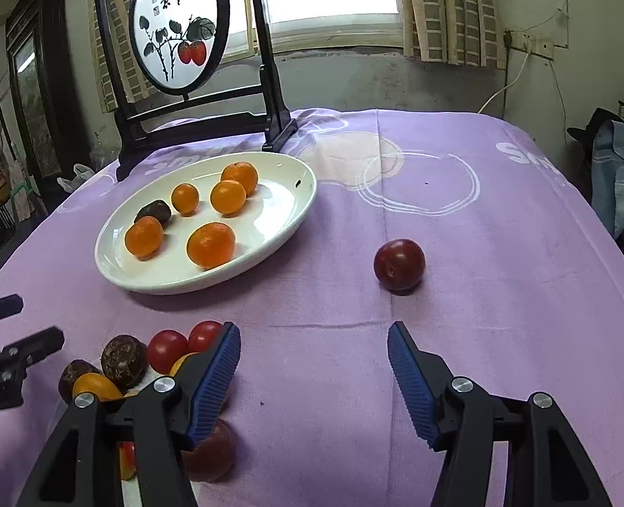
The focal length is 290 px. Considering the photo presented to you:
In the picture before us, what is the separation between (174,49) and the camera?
38.1 centimetres

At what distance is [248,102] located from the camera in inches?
40.89

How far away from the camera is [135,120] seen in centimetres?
48.4

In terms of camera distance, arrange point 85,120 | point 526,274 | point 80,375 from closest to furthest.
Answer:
point 80,375, point 526,274, point 85,120

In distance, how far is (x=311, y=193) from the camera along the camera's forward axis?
275 mm

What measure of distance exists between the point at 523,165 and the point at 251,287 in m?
0.38

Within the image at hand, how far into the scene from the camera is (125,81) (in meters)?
0.89

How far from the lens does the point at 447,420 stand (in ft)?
0.21

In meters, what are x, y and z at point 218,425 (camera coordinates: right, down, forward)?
(-0.051, 0.093, 0.134)

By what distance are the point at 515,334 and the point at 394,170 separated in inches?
9.48

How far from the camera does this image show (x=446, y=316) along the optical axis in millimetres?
188

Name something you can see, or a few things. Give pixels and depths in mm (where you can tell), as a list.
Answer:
- lone plum [399, 265]: 199 mm
- white plate [295, 209]
- black-framed round painted screen [180, 19]: 330 mm

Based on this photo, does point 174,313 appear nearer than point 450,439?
No

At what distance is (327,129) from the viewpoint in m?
0.47

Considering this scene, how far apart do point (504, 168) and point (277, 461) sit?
39.4 cm

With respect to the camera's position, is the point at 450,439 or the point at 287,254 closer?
the point at 450,439

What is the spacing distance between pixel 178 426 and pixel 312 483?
0.337ft

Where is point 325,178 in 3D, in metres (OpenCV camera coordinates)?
(0.016, -0.091, 0.351)
